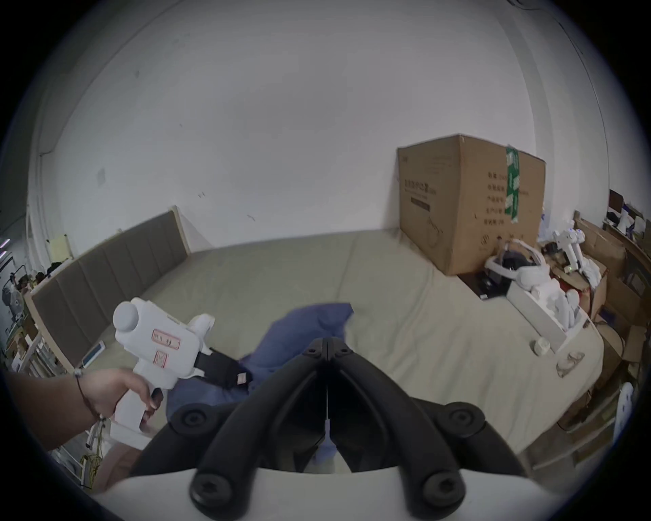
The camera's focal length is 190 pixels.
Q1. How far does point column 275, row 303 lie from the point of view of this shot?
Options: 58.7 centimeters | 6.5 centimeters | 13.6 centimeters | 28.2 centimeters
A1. 58.7 centimeters

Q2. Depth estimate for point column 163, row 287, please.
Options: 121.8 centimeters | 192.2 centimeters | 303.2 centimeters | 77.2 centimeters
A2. 77.2 centimeters

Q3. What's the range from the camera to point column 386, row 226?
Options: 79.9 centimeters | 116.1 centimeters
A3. 116.1 centimeters

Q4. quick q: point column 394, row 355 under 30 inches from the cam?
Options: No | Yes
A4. Yes

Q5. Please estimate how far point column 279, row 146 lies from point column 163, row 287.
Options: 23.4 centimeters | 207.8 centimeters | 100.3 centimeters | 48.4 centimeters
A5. 100.3 centimeters

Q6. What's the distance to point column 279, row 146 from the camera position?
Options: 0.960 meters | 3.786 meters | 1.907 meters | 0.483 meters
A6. 0.960 meters

